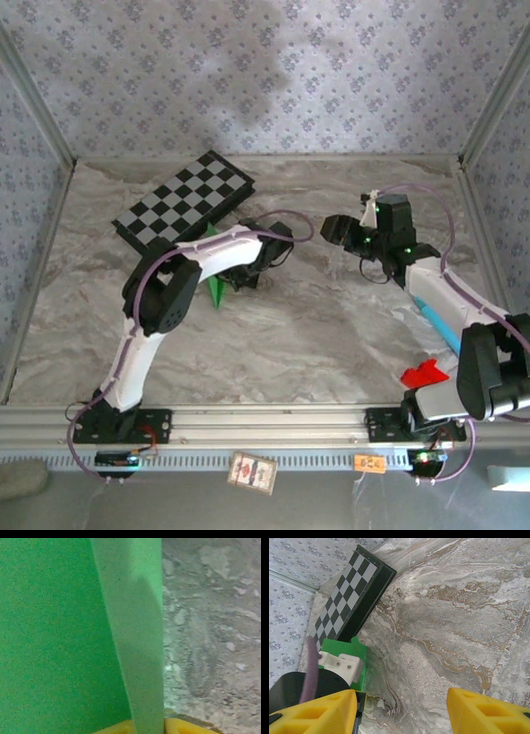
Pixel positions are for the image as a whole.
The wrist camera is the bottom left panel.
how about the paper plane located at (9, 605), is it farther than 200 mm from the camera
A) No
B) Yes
A

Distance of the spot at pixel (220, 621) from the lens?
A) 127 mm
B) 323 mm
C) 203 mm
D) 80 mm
D

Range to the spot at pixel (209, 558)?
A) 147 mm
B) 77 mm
B

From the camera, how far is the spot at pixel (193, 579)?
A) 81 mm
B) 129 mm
A

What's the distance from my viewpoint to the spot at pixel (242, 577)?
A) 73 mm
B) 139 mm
A

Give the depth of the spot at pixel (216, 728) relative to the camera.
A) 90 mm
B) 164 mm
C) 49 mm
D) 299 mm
A

